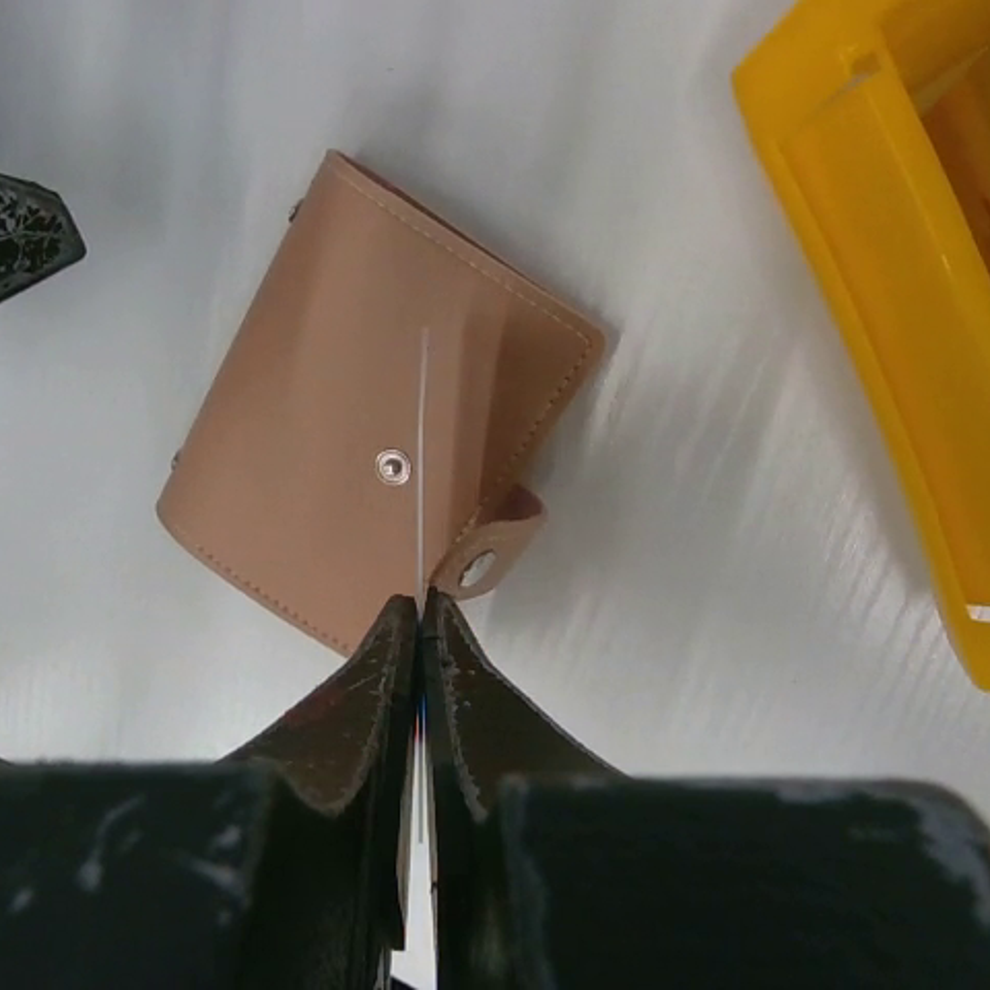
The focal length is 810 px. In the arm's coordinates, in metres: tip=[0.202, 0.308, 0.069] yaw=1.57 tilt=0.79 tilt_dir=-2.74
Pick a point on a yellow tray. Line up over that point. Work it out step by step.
Yellow tray: at (830, 87)
Where the gripper would land: (488, 564)
Offset right in the picture ≈ 0.063 m
Offset up in the picture ≈ 0.088 m
Picture right, in the arm's axes = (cos(yaw), sin(yaw)) = (cos(1.57), sin(1.57)) = (0.001, 1.000)
Picture up, in the arm's axes = (-sin(yaw), cos(yaw)) = (-1.000, 0.001)
Move = offset right × picture right + offset up × picture up = 0.063 × (0.001, 1.000) + 0.088 × (-1.000, 0.001) = (-0.088, 0.063) m
New position = tip + move = (0.202, 0.308) + (-0.088, 0.063) = (0.114, 0.371) m
Distance to move = √((-0.088)² + 0.063²) = 0.108 m
Lined up already (within 0.02 m)? 0.108 ≥ 0.02, so no
